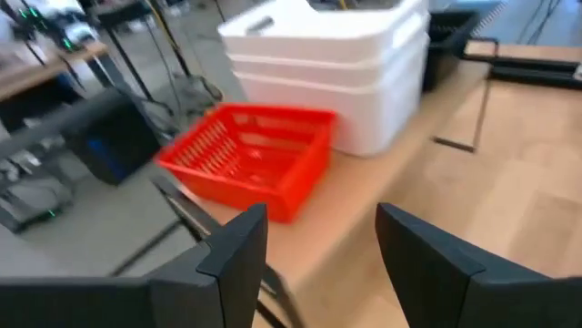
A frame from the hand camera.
Operator: the move, not forward, that aims the claw at the black basket at (446, 45) (cm)? Number only. Positive means right and up.
Robot: (+16.0, +7.2)
Operator: the move, not forward, that aims the claw at the white basket at (375, 32) (cm)? Number only. Count right and up as positive.
Robot: (+5.3, +7.6)
Operator: How far from the camera would you say the black basket at (446, 45) is (cm)? Number only.
Robot: 32.7
Operator: If we only count the gripper's forward direction, how far is the white basket at (375, 32) from the fingertips (cm)? Number only.
Robot: 15.2
